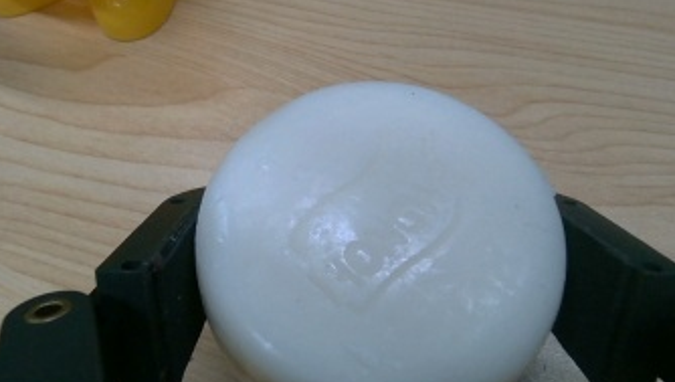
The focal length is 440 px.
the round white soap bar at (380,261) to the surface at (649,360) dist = 5 centimeters.
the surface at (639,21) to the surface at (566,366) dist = 13 centimeters.
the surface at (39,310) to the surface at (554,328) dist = 9 centimeters.
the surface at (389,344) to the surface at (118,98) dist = 14 centimeters.
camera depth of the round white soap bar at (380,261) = 7 centimeters.
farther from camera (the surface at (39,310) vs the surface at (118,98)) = The surface at (118,98).
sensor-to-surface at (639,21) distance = 16 centimeters.
